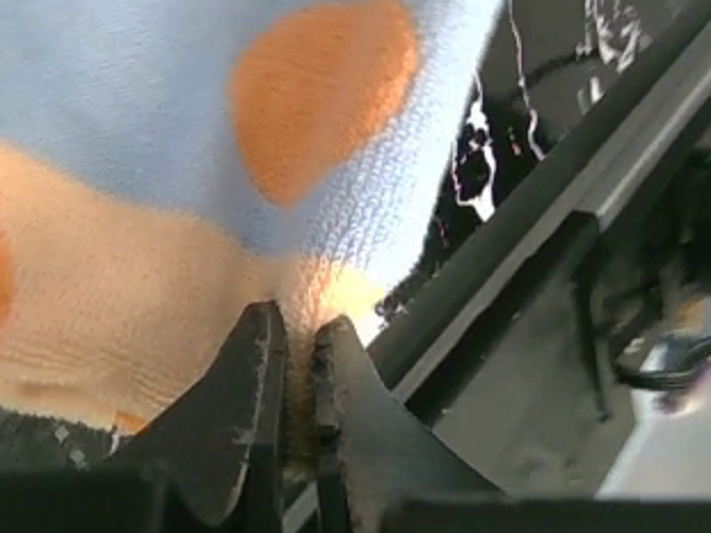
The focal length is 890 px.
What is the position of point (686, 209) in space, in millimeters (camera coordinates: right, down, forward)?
(141, -25, 386)

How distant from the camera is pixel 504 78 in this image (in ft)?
0.935

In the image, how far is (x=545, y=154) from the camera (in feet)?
1.036

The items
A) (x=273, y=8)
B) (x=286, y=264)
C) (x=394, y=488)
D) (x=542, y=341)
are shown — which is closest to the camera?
(x=394, y=488)

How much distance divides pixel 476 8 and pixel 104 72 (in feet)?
0.214

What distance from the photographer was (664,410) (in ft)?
1.458

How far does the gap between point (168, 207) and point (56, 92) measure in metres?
0.027

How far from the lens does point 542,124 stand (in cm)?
31.1

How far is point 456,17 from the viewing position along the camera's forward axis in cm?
14.6

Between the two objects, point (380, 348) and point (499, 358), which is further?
point (499, 358)

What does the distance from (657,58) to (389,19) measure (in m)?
0.268

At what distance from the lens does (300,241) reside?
0.450 feet

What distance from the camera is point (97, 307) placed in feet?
0.479

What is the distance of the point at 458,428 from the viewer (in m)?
0.293

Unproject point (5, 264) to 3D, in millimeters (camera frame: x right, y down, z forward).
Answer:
(-57, 0, 143)

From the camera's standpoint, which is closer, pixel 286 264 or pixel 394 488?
pixel 394 488

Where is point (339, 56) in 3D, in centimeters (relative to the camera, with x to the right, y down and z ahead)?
(-0.3, -3.6, 15.0)

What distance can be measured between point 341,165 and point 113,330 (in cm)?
4.6

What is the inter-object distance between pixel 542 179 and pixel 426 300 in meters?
0.079

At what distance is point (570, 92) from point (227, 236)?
8.32 inches

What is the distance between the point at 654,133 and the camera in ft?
1.277

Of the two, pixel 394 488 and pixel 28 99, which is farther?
pixel 28 99

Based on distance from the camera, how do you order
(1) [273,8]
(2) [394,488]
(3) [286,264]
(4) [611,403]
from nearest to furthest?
(2) [394,488] < (3) [286,264] < (1) [273,8] < (4) [611,403]
